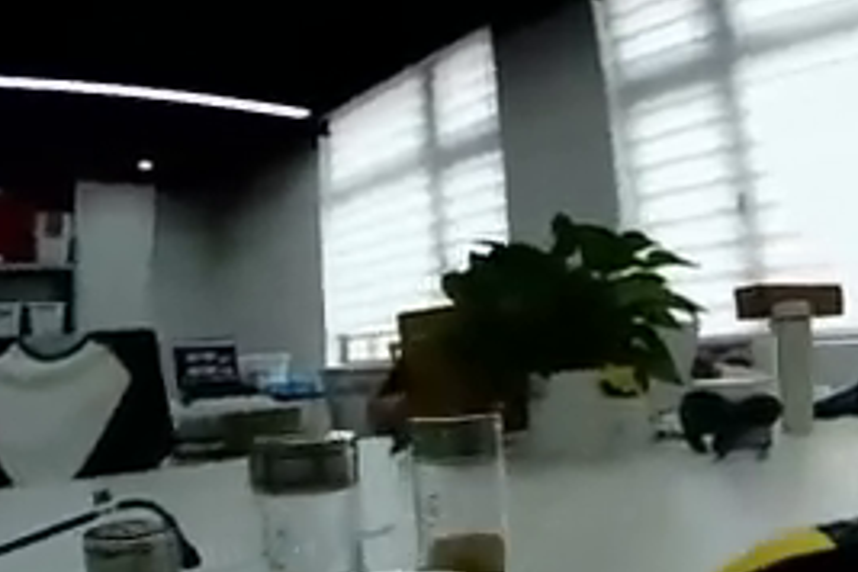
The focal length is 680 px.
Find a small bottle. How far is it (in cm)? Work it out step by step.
Pixel: (461, 477)
Edge pixels: (416, 498), (506, 493)
Span in the image = sqrt((506 - 416)^2 + (498 - 493)^2) = 90 px
Physical span: about 5.3 cm
Depth = focal length * physical span / span in the image = 680 * 5.3 / 90 = 40.0 cm
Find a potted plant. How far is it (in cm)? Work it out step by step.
Pixel: (563, 322)
Edge pixels: (494, 391), (660, 249)
Span in the image = sqrt((660 - 494)^2 + (391 - 249)^2) = 218 px
Physical span: about 33.5 cm
Depth = focal length * physical span / span in the image = 680 * 33.5 / 218 = 104.5 cm
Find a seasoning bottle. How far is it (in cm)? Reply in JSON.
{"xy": [133, 554], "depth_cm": 26.4}
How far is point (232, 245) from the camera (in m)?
5.44
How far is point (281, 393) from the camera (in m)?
3.30
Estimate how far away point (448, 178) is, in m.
3.57
